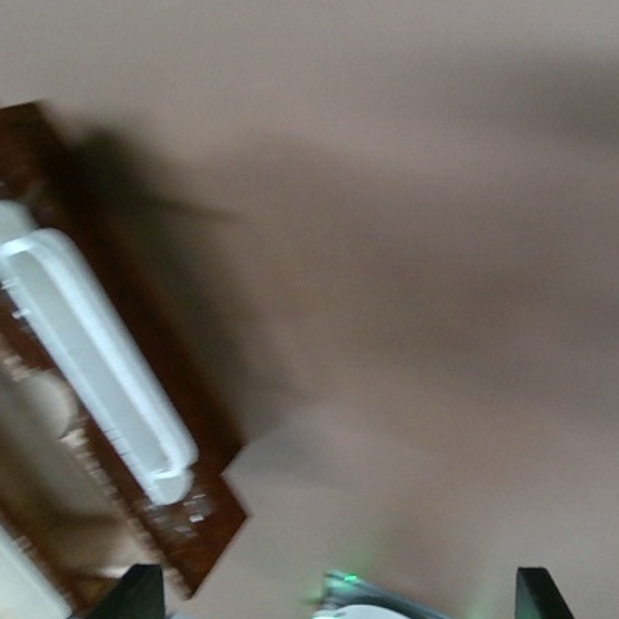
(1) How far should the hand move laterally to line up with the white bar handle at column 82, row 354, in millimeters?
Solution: Left: 163 mm.
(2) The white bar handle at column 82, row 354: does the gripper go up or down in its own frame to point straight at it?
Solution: Up.
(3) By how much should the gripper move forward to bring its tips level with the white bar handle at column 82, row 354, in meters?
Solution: 0.196 m.
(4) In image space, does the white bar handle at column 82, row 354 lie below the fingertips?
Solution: No.
